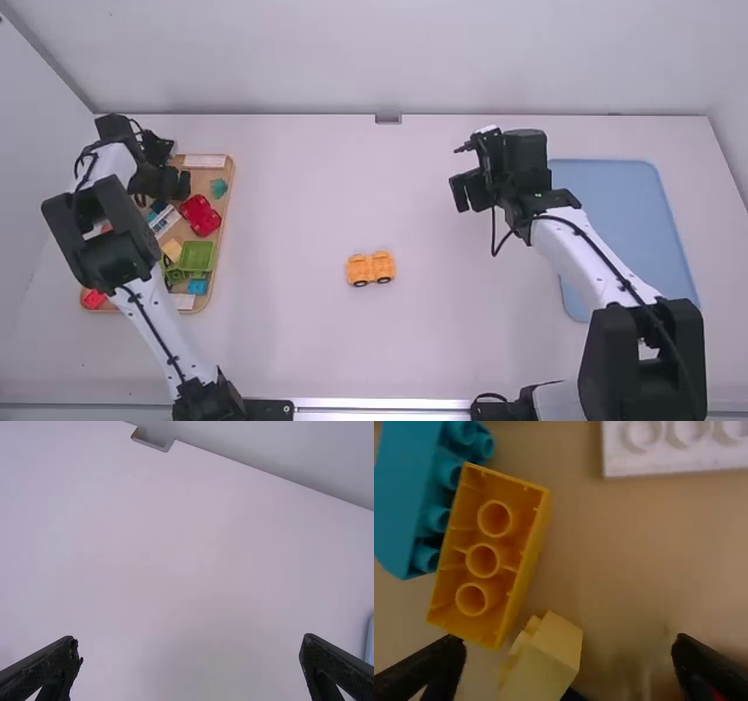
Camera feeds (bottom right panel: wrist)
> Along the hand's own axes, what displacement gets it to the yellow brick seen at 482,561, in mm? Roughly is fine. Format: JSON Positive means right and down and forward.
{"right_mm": -32, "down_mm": -35, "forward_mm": 9}
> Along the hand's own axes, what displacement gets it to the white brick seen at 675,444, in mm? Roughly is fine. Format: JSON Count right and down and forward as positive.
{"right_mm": 40, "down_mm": -75, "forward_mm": 24}
